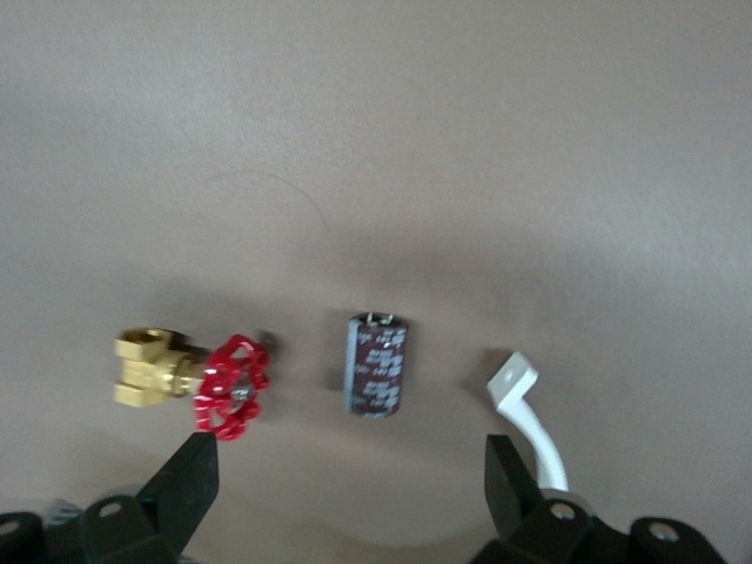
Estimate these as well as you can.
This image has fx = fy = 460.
How much more must the gripper move forward for its fingers to be level with the capacitor? No need to be exact. 6cm
What left/right and up/down correction puts the capacitor dead ahead of the jaws? No need to be exact. 1cm to the right, 2cm up
